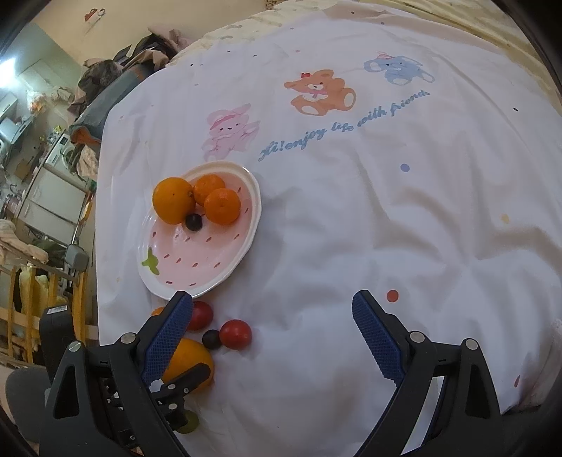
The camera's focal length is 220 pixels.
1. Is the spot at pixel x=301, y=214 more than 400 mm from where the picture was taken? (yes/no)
No.
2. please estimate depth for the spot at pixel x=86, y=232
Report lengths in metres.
1.578 m.
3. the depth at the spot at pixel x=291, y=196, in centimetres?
23.4 cm.
